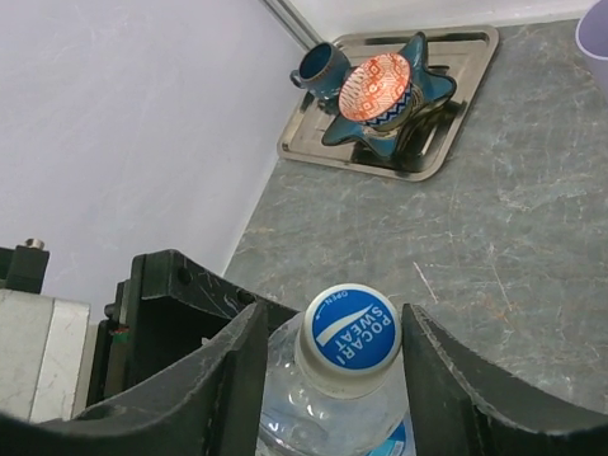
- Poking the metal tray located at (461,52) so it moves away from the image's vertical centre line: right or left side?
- Left
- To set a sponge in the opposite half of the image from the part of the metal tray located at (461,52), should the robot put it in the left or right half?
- Left
